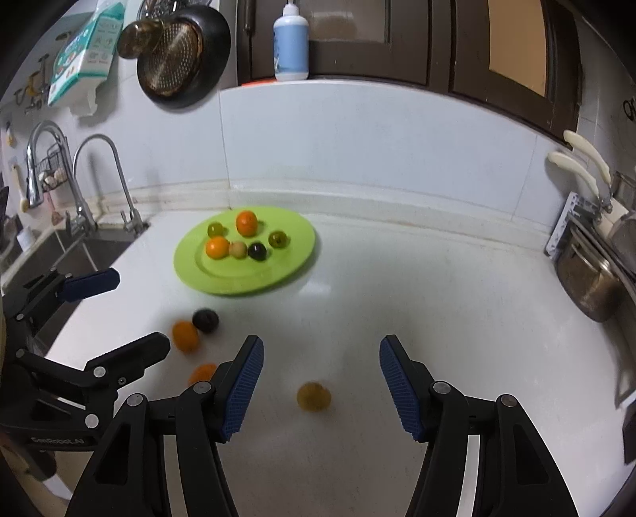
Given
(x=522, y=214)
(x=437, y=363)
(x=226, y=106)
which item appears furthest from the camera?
(x=522, y=214)

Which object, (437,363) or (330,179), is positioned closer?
(437,363)

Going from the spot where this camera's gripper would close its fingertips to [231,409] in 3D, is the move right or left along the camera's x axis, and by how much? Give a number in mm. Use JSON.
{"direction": "left", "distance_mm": 32}

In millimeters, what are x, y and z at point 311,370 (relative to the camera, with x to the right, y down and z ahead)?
(-10, 94, 225)

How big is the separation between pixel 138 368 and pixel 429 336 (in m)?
0.27

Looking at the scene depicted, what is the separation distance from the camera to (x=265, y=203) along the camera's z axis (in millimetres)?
453

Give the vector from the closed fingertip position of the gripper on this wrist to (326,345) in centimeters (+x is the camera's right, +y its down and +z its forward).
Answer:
(0.5, 3.8, 11.7)

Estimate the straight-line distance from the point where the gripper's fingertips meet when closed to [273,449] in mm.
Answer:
123

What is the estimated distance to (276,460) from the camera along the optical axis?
0.16 metres

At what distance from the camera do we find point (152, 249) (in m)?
0.37

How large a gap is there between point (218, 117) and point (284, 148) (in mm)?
144

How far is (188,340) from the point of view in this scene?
0.22 m

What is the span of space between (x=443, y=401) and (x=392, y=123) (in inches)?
15.59

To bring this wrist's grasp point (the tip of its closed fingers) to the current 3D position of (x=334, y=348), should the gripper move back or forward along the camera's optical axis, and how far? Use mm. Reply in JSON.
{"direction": "forward", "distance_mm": 114}

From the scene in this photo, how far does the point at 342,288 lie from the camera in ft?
1.01

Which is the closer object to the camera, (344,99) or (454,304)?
(454,304)

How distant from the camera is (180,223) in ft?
1.45

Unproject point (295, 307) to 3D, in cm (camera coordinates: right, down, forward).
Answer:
(-3.0, 4.0, 28.4)

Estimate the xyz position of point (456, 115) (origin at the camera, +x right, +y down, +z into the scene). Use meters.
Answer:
(0.221, -0.257, 0.295)

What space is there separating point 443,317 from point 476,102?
40.4 cm

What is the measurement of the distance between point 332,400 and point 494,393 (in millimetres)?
177

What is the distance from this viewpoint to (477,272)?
0.34 m

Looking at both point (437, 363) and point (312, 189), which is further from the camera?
point (312, 189)

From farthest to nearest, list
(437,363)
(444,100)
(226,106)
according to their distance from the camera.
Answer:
1. (226,106)
2. (444,100)
3. (437,363)

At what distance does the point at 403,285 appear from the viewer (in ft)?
1.03

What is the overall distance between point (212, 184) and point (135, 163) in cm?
24.5

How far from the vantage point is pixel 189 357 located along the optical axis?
0.739 ft
